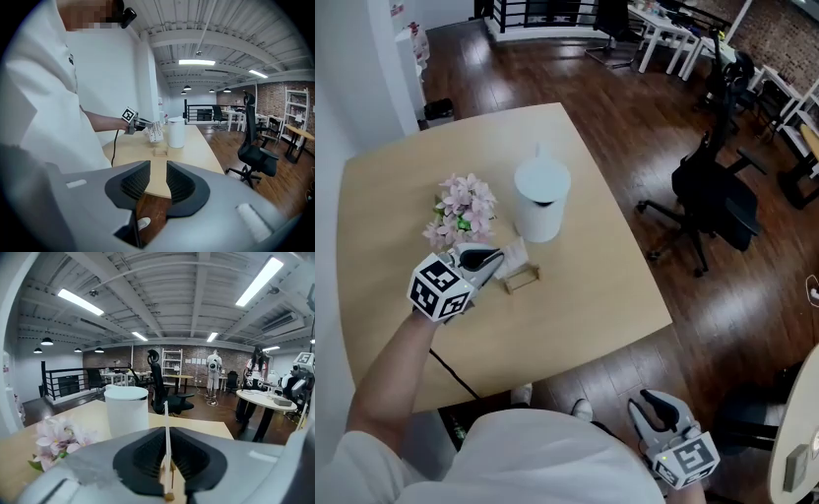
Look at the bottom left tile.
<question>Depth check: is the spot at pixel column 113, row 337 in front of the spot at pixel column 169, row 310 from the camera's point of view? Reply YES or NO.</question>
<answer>NO</answer>
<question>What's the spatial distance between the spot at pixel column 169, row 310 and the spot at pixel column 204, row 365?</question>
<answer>~10.2 feet</answer>
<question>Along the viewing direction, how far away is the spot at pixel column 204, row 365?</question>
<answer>~14.2 feet</answer>
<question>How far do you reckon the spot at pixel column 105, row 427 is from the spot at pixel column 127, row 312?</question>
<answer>~11.2 feet</answer>
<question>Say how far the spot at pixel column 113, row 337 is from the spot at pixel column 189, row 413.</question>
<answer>~16.6 feet</answer>
